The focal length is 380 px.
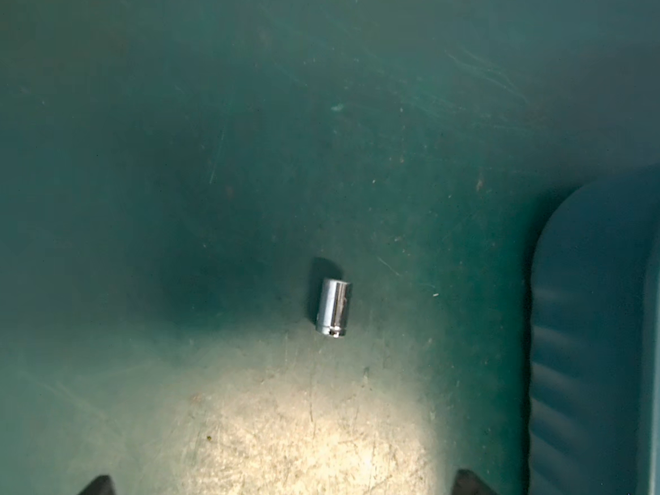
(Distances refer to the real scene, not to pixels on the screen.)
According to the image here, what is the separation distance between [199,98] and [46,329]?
9.8 cm

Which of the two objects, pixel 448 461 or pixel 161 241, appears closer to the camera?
pixel 161 241

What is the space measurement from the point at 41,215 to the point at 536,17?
0.701ft

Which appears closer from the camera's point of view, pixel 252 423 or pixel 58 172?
pixel 58 172

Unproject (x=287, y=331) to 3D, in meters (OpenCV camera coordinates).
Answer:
(-0.018, 0.032, 0.154)

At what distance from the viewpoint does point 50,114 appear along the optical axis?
125mm

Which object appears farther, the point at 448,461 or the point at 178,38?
the point at 448,461

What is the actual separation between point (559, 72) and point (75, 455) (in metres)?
0.25

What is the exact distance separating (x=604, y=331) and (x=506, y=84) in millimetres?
99

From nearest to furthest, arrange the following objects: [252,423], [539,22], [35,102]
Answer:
[35,102]
[252,423]
[539,22]

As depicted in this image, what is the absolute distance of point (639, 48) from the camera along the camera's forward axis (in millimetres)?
190

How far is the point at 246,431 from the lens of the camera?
152 millimetres

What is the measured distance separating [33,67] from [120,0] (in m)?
0.04

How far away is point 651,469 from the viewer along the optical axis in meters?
0.12

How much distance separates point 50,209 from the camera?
12.6 centimetres

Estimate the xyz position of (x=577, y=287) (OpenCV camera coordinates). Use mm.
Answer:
(88, 14, 151)

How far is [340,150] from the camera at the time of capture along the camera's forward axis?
15.5 centimetres

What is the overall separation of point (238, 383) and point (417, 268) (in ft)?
0.28

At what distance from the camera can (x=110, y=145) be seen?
0.429 ft

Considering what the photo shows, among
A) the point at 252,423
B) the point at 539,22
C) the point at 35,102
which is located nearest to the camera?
the point at 35,102

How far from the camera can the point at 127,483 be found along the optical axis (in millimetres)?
140

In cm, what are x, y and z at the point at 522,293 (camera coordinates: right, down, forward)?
(8.5, 2.0, 18.3)

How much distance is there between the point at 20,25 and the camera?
120mm
